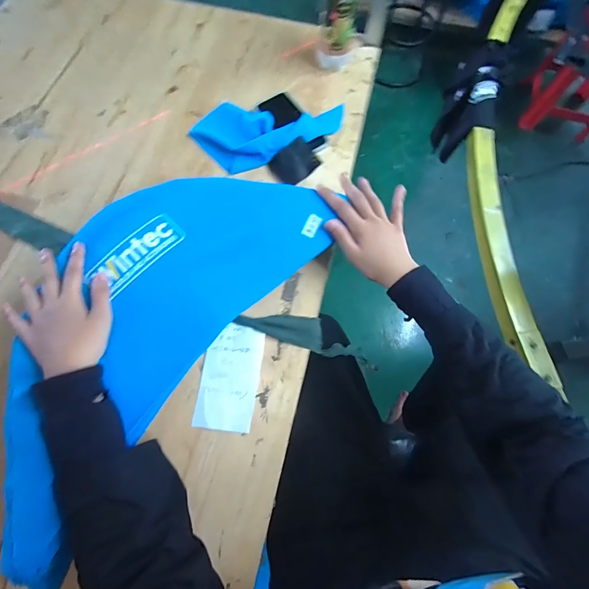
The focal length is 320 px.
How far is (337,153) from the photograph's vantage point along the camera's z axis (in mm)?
561

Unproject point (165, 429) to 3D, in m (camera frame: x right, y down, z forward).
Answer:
(-0.168, 0.175, 0.414)

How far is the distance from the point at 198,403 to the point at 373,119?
1.66 m

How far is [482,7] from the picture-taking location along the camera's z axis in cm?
156.7

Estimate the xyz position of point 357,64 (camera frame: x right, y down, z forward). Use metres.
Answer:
(0.126, -0.462, 0.641)

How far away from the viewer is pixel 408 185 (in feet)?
5.10

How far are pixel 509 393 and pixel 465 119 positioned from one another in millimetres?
780

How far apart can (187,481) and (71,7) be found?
95.0 cm

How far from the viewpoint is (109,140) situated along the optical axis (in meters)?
0.57

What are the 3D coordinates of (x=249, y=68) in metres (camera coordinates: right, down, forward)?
(-0.089, -0.447, 0.631)

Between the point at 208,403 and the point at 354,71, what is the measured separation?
67.2 centimetres

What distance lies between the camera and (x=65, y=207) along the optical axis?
515 millimetres

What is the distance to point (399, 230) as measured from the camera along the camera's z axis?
0.45 m

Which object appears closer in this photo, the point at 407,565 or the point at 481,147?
the point at 407,565

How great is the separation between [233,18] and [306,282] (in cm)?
60.7

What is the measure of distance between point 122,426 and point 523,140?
204.6 cm

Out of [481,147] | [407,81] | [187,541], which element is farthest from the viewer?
[407,81]

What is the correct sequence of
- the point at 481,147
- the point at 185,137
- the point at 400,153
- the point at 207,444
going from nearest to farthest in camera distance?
the point at 207,444 < the point at 185,137 < the point at 481,147 < the point at 400,153

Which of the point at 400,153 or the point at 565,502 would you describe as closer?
the point at 565,502

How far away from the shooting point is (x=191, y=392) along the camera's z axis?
43.1 cm

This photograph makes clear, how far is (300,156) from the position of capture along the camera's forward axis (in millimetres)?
537

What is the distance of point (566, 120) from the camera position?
1.61m

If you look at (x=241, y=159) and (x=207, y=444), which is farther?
(x=241, y=159)
